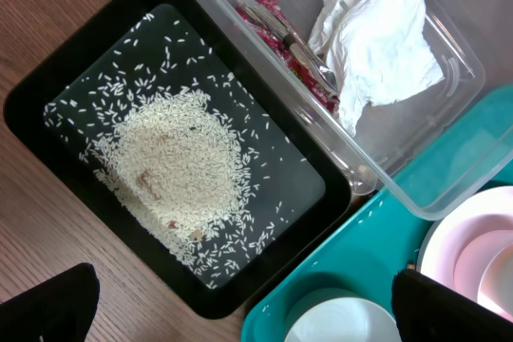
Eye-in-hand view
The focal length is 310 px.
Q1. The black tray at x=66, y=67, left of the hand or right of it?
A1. left

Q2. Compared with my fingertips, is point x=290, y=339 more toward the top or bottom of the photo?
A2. bottom

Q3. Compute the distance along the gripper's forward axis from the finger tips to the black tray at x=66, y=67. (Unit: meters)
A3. 0.218 m

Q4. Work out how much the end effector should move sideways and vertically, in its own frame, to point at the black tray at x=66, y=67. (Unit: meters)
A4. left: 0.164 m, then up: 0.035 m

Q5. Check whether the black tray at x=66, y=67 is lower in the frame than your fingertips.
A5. no

